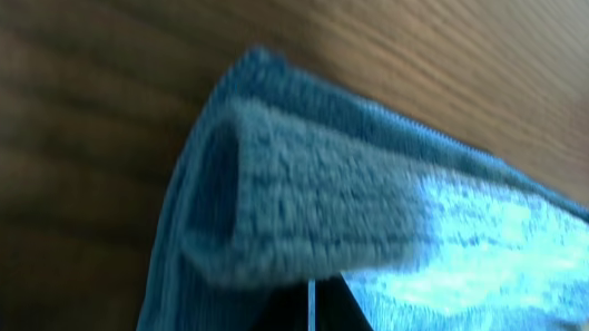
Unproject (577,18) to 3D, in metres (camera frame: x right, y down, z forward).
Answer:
(0.203, -0.106, 0.245)

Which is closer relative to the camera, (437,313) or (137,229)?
(137,229)

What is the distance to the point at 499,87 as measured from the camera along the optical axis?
182 mm

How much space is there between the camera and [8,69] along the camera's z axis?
0.067 metres

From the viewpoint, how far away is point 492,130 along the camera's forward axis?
18.2 cm

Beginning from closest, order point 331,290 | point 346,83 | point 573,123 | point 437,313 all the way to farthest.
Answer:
point 331,290
point 346,83
point 437,313
point 573,123

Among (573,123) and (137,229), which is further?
(573,123)

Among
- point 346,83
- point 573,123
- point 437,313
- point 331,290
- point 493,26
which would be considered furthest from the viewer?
point 573,123

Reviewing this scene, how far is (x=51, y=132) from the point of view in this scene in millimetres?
72

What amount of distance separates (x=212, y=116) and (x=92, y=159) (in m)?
0.026

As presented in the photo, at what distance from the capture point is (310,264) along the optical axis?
76 mm

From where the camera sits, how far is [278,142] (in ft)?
0.254

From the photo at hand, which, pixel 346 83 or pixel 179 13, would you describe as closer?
pixel 179 13

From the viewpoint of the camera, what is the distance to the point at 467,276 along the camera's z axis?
140 millimetres

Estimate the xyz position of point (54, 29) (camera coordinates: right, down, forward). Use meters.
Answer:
(-0.046, -0.026, 0.070)

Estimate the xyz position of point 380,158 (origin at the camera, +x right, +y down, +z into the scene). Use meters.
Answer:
(0.024, -0.002, 0.100)

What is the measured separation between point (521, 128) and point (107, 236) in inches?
8.48

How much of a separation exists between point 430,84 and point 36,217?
13.6 centimetres

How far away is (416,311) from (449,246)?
3.9cm

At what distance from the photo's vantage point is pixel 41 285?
0.242 feet

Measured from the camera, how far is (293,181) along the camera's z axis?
0.252 ft

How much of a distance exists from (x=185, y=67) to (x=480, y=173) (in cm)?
14.4

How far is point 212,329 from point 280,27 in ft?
0.263
